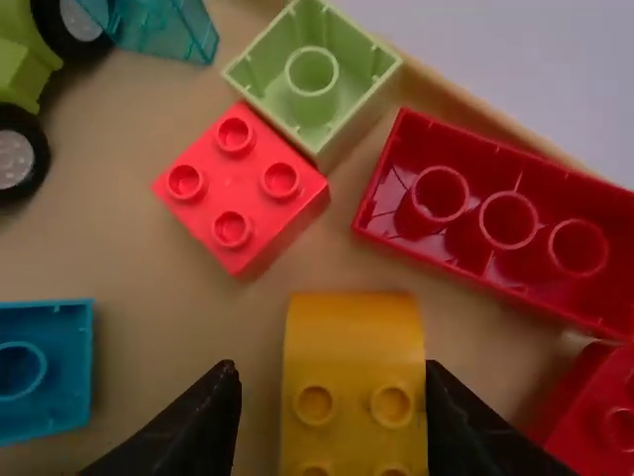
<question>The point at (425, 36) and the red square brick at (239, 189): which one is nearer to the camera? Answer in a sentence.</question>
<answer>Between the point at (425, 36) and the red square brick at (239, 189), the one more in the foreground is the red square brick at (239, 189).</answer>
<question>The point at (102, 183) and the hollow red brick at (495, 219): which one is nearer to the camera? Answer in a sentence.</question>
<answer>Between the point at (102, 183) and the hollow red brick at (495, 219), the one more in the foreground is the hollow red brick at (495, 219).</answer>
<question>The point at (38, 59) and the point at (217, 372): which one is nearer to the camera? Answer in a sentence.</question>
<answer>Between the point at (38, 59) and the point at (217, 372), the one more in the foreground is the point at (217, 372).</answer>
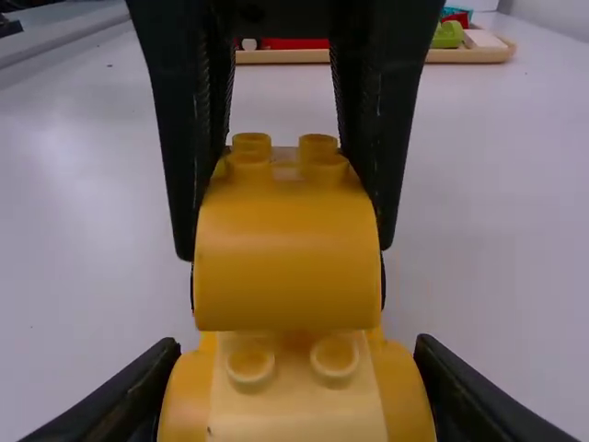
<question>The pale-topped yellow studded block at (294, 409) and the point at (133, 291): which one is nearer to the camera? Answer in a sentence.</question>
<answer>Between the pale-topped yellow studded block at (294, 409) and the point at (133, 291), the one more in the foreground is the pale-topped yellow studded block at (294, 409).</answer>
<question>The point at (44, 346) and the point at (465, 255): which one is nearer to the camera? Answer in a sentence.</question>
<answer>Between the point at (44, 346) and the point at (465, 255), the one more in the foreground is the point at (44, 346).</answer>
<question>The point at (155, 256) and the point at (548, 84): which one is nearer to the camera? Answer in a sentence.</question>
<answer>Between the point at (155, 256) and the point at (548, 84), the one more in the foreground is the point at (155, 256).</answer>
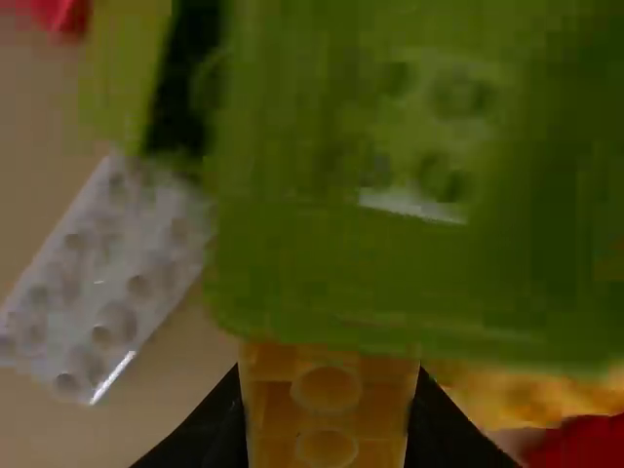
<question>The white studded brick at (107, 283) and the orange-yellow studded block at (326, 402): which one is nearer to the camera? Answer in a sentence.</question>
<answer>Between the white studded brick at (107, 283) and the orange-yellow studded block at (326, 402), the one more in the foreground is the orange-yellow studded block.</answer>
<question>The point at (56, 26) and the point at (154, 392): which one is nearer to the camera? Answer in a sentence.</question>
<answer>Between the point at (56, 26) and the point at (154, 392), the one more in the foreground is the point at (56, 26).</answer>
